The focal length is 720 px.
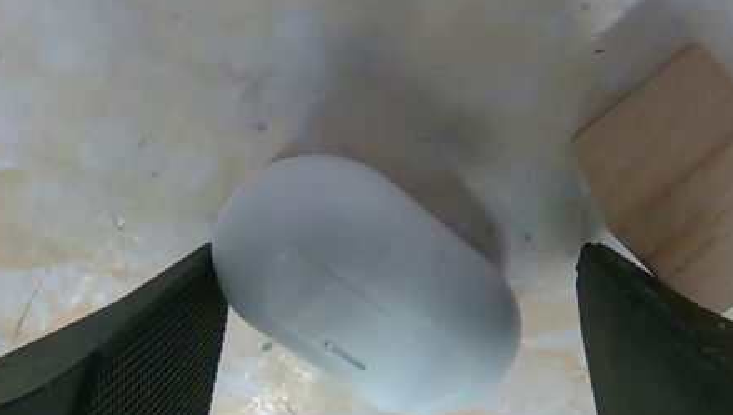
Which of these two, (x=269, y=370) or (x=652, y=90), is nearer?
(x=652, y=90)

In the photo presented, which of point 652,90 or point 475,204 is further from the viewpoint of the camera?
point 475,204

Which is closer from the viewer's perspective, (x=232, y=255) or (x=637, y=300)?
(x=637, y=300)

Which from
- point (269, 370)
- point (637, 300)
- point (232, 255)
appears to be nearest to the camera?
point (637, 300)

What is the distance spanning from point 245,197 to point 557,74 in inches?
2.43

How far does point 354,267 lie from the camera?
0.127 metres

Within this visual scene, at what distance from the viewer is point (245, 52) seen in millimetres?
130

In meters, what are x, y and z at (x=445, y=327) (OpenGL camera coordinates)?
(0.014, -0.022, -0.131)

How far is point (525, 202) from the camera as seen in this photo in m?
0.146

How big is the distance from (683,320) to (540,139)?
4.9cm

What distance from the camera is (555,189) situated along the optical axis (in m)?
0.144

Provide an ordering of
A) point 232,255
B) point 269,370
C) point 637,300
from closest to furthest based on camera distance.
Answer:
point 637,300
point 232,255
point 269,370

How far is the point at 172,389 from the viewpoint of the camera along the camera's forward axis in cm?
11.5

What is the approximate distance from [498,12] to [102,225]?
0.091 m

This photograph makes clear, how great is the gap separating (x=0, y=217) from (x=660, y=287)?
12.8 cm

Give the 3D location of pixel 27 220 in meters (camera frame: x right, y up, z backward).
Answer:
(-0.069, -0.003, -0.151)

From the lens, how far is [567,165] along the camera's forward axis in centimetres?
14.1

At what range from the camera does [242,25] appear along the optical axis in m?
0.127

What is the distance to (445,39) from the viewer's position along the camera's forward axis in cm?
12.7

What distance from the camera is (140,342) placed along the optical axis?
101 millimetres

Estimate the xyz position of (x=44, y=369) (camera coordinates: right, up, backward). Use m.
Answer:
(-0.037, -0.019, -0.086)

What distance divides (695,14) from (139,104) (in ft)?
0.337

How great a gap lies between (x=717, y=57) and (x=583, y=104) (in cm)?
2.5
